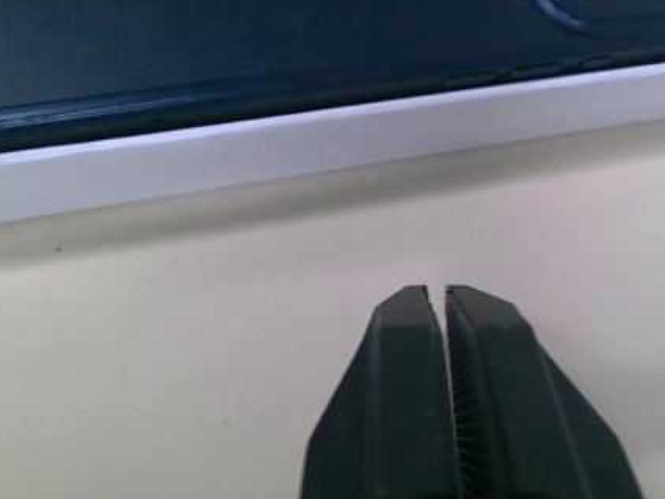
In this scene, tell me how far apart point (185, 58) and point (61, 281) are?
4.5cm

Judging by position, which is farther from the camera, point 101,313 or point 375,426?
point 101,313

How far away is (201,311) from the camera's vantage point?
11.3cm

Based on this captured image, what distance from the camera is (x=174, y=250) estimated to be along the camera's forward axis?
0.116m

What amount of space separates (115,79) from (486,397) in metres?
0.077

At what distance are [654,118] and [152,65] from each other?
4.20 inches

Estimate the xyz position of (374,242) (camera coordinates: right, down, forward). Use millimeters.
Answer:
(8, -1, 120)

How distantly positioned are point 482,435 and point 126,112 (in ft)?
0.244

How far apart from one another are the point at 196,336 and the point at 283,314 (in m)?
0.016

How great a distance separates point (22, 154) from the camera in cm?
9.9

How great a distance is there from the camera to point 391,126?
0.375 ft

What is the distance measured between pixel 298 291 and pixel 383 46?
47 mm

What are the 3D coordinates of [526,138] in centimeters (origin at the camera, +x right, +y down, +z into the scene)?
(4.2, -2.4, 13.0)

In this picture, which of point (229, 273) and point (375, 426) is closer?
point (375, 426)

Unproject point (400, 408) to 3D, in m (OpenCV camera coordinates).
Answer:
(0.007, 0.017, 0.065)

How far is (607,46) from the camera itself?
118 millimetres

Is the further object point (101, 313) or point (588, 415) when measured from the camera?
point (101, 313)

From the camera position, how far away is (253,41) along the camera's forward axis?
109 mm

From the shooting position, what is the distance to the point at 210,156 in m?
0.109

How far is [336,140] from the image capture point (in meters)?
0.114

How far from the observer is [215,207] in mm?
120
